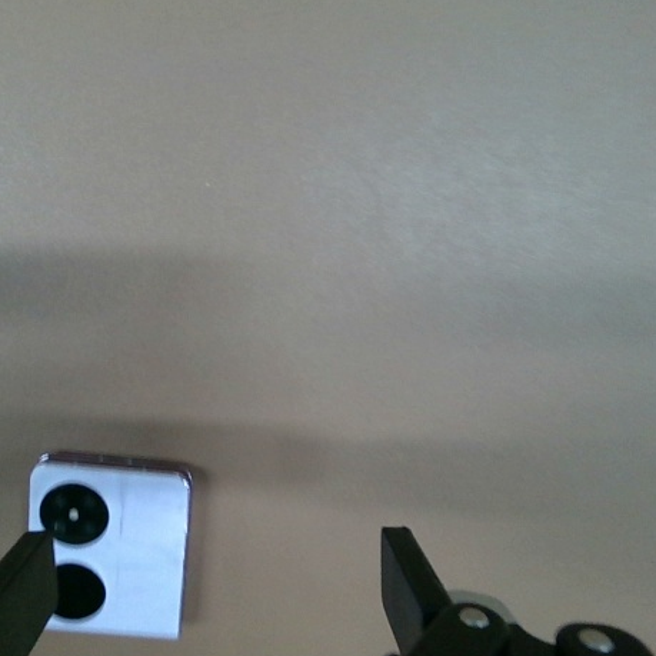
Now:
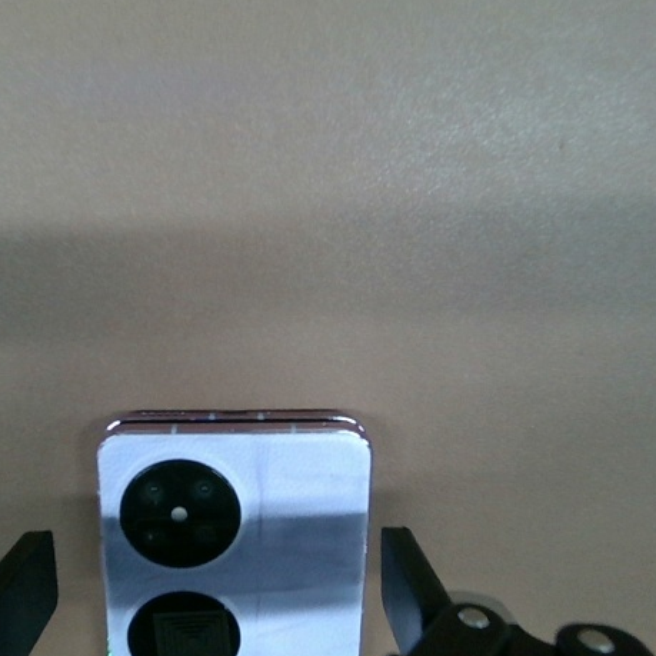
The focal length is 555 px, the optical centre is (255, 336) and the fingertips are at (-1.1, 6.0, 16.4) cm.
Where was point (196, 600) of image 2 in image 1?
[80, 570]
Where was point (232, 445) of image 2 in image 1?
[107, 478]
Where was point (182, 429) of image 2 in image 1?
[80, 466]
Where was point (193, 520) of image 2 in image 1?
[81, 519]
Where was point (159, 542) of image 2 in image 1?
[60, 530]
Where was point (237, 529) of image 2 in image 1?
[106, 526]
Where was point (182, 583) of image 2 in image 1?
[72, 557]
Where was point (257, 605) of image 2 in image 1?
[117, 575]
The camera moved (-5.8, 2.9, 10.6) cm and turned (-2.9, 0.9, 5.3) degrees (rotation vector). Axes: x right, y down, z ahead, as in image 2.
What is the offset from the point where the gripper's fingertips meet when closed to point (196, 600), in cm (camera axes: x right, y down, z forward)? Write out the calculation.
In image 1: (80, 570)
Lens distortion: small
Without the rotation = (80, 570) rotated by (2.9, -0.9, -5.3) degrees = (95, 554)
Disparity in x = 95 - 196 = -101 px
Pixels from centre = 95 - 255 = -160 px
Depth = (focal length * move right - pixels from centre * move ahead) / disparity = (555 * (-5.8) - (-160) * 10.6) / (-101) = (-3219 - (-1696)) / (-101) = -1523 / (-101) = 15.1 cm
Right of the camera = (x - centre x) * depth / focal length = (196 - 255) * 15.1 / 555 = -1.6 cm
Down from the camera = (y - centre y) * depth / focal length = (600 - 336) * 15.1 / 555 = 7.2 cm
Offset = (right, down, depth) - fingertips = (-1.6, 7.2, 15.1) - (-1.1, 6.0, 16.4) = (-0.5, 1.2, -1.3) cm
Between the fingers? maybe
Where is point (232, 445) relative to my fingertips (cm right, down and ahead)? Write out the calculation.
In image 1: (107, 478)
Lens distortion: small
Without the rotation = (107, 478) rotated by (2.9, -0.9, -5.3) degrees = (112, 462)
Disparity in x = 112 - 232 = -120 px
Pixels from centre = 112 - 255 = -143 px
Depth = (focal length * move right - pixels from centre * move ahead) / disparity = (555 * (-5.8) - (-143) * 10.6) / (-120) = (-3219 - (-1515.8)) / (-120) = -1703.2 / (-120) = 14.2 cm
Right of the camera = (x - centre x) * depth / focal length = (232 - 255) * 14.2 / 555 = -0.6 cm
Down from the camera = (y - centre y) * depth / focal length = (445 - 336) * 14.2 / 555 = 2.8 cm
Offset = (right, down, depth) - fingertips = (-0.6, 2.8, 14.2) - (-1.1, 6.0, 16.4) = (0.5, -3.2, -2.2) cm
Between the fingers? no
